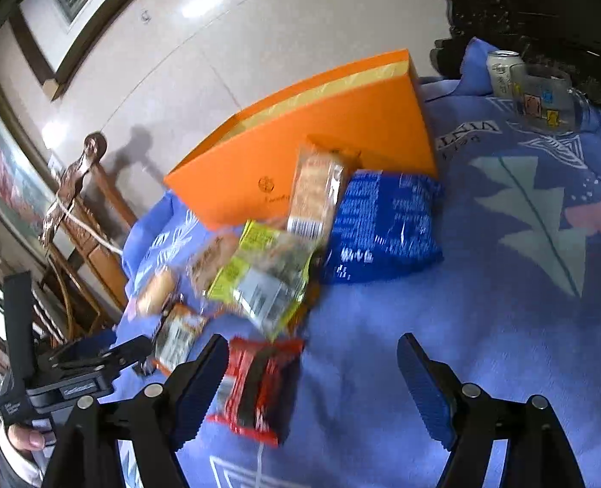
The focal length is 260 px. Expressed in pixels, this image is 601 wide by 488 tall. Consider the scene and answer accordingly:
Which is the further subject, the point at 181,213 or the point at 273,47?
the point at 181,213

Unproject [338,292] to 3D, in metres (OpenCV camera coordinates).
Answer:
(0.029, 0.037, 0.200)

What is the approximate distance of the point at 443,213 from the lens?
0.20 meters

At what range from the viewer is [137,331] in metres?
0.32

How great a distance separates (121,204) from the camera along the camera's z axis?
1.649ft

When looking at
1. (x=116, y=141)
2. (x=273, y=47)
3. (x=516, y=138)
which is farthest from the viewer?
(x=116, y=141)

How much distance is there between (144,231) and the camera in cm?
53.2

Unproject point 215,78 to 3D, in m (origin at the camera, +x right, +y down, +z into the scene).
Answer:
(-0.177, -0.344, 0.449)

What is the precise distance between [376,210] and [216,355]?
0.15 meters

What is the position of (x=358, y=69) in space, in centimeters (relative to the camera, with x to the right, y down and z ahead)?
(8.2, -26.6, 32.8)

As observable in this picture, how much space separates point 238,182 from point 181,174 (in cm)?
9.0

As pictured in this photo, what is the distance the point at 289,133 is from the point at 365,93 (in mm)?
78

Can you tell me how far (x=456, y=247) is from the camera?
169mm

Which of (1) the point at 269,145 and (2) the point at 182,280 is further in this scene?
(2) the point at 182,280

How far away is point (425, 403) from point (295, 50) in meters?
0.54

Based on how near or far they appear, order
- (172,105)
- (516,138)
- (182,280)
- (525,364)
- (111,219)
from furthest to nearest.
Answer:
(111,219)
(172,105)
(182,280)
(516,138)
(525,364)

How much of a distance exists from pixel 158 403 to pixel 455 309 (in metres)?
0.16

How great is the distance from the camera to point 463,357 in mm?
118

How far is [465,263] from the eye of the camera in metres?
0.16

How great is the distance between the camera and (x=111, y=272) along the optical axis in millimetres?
651

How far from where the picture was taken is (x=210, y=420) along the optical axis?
16.9 cm

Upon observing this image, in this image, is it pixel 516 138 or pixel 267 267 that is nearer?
pixel 267 267

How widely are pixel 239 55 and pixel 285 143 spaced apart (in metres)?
0.35
